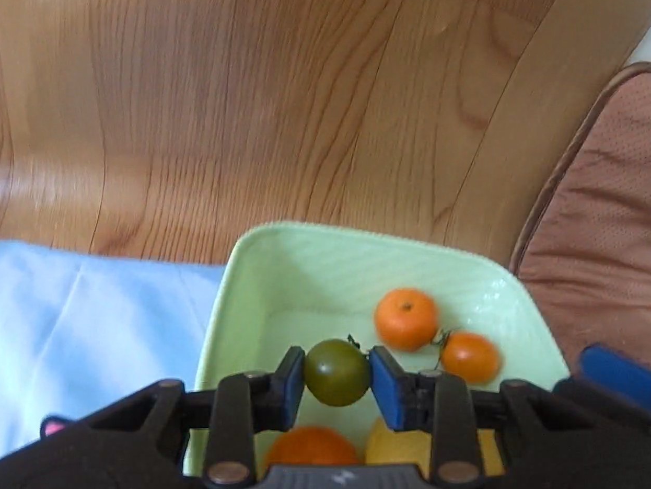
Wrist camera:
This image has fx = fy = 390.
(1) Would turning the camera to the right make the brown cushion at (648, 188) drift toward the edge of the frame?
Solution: No.
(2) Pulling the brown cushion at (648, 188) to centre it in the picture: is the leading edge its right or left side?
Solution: Left.
